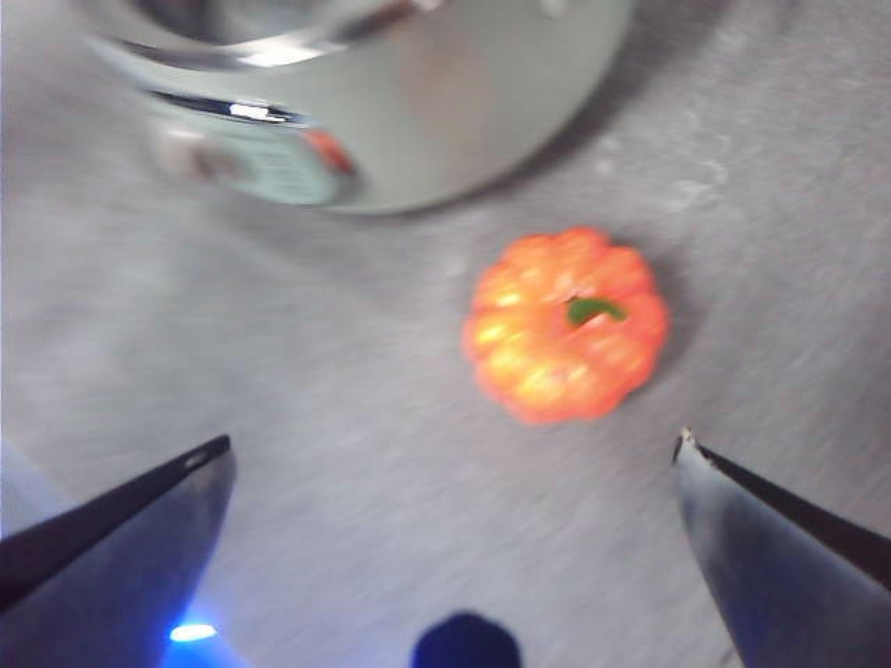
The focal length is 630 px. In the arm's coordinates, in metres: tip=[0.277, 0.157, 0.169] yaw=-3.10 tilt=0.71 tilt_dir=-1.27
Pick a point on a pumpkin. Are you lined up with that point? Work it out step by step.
Pumpkin: pixel (568, 323)
Spot straight below the gripper: (526, 496)
Gap right in the picture ≈ 0.023 m
Gap up in the picture ≈ 0.062 m
Picture right, in the arm's axes = (cos(yaw), sin(yaw)) = (cos(-3.10), sin(-3.10)) = (-0.999, -0.042)
Picture up, in the arm's axes = (-sin(yaw), cos(yaw)) = (0.042, -0.999)
Move = gap right · picture right + gap up · picture up = 0.023 · (-0.999, -0.042) + 0.062 · (0.042, -0.999) = (-0.020, -0.063) m
New position = tip + move = (0.277, 0.157) + (-0.020, -0.063) = (0.257, 0.094) m
Length of the move = √((-0.020)² + (-0.063)²) = 0.066 m
Lined up (within 0.02 m)? 0.066 ≥ 0.02, so no
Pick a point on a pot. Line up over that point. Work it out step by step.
Pot: pixel (376, 99)
Spot straight below the gripper: (526, 496)
Gap right in the picture ≈ -0.041 m
Gap up in the picture ≈ 0.132 m
Picture right, in the arm's axes = (cos(yaw), sin(yaw)) = (cos(-3.10), sin(-3.10)) = (-0.999, -0.042)
Picture up, in the arm's axes = (-sin(yaw), cos(yaw)) = (0.042, -0.999)
Move = gap right · picture right + gap up · picture up = -0.041 · (-0.999, -0.042) + 0.132 · (0.042, -0.999) = (0.047, -0.130) m
New position = tip + move = (0.277, 0.157) + (0.047, -0.130) = (0.324, 0.027) m
Length of the move = √(0.047² + (-0.130)²) = 0.138 m
Lined up before moving (within 0.02 m)? 0.138 ≥ 0.02, so no
